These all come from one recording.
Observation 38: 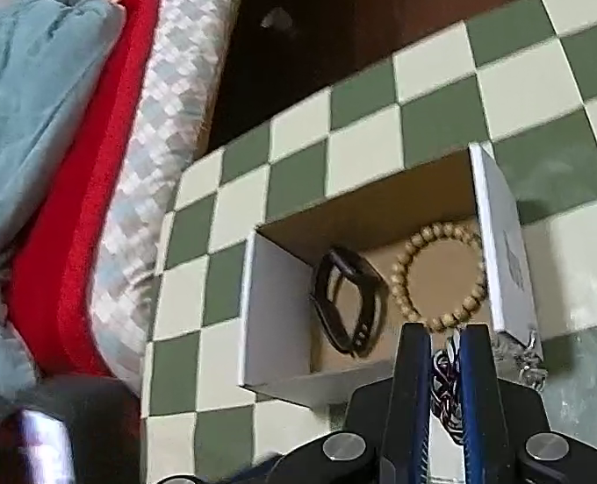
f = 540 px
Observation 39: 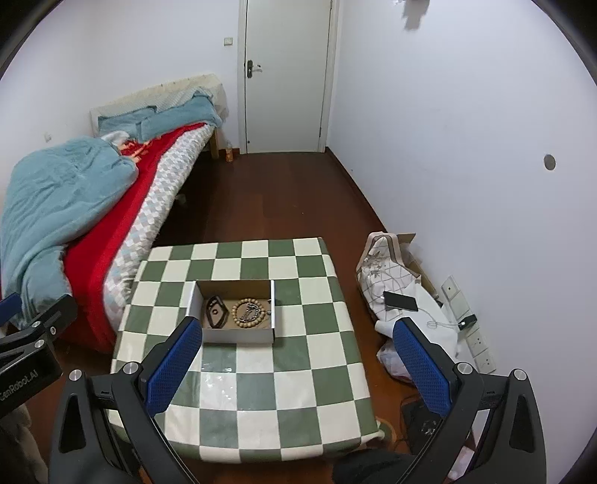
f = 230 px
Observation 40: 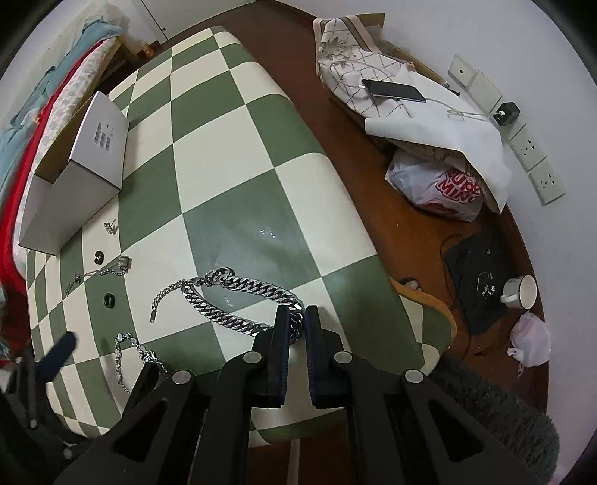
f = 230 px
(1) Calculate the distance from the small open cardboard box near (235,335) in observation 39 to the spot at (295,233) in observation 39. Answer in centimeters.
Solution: 103.9 centimeters.
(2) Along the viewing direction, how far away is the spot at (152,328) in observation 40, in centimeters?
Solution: 14.3 centimeters.
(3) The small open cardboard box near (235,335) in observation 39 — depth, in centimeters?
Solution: 42.9 centimeters.
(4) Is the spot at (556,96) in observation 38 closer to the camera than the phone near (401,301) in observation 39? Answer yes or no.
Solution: Yes.
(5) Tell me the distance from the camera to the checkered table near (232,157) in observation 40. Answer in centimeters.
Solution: 15.9 centimeters.
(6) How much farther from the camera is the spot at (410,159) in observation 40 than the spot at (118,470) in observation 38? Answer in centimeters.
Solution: 31.3 centimeters.
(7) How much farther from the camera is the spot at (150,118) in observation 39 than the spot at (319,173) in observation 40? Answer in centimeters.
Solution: 138.9 centimeters.
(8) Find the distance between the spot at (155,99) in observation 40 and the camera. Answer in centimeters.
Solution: 19.9 centimeters.
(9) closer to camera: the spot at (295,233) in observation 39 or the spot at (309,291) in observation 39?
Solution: The spot at (309,291) in observation 39.
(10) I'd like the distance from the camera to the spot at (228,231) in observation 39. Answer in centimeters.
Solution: 139.5 centimeters.
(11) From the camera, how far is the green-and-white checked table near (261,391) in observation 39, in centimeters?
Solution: 38.8 centimeters.
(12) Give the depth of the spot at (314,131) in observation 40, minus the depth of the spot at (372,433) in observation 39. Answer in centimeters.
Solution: 34.8 centimeters.
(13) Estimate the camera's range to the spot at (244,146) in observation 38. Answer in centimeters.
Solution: 59.8 centimeters.
